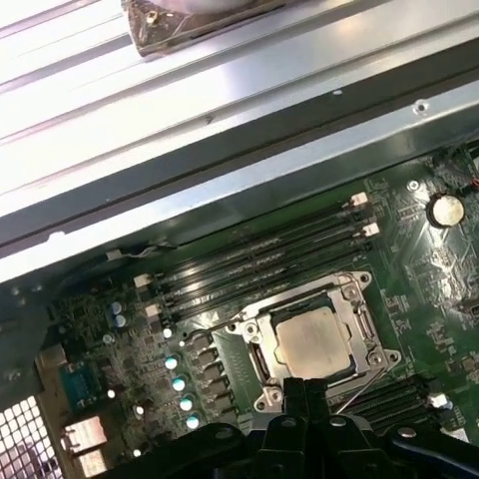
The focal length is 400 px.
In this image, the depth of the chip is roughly 0.255 meters.
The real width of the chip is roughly 0.045 meters.
